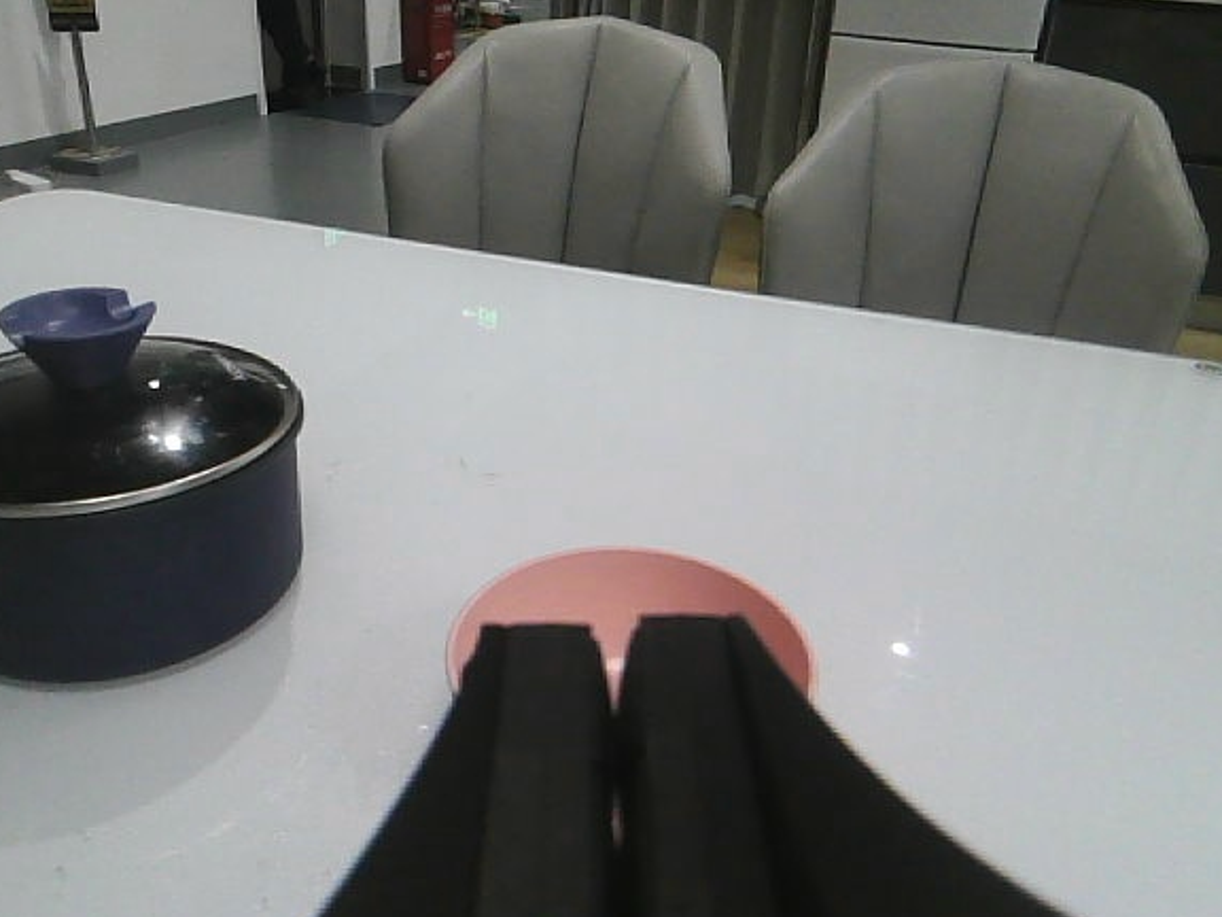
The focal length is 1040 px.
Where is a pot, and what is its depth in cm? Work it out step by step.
Position in the image: (109, 474)
Edges: (110, 289), (110, 678)
Size in pixels = 678 - 289 = 389 px
Actual size: about 16.7 cm
Depth = focal length * actual size / size in pixels = 1040 * 16.7 / 389 = 44.6 cm
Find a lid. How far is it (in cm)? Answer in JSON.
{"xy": [13, 442], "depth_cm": 43.2}
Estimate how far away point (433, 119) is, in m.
1.29
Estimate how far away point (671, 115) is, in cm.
124.3
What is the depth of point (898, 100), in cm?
116.5
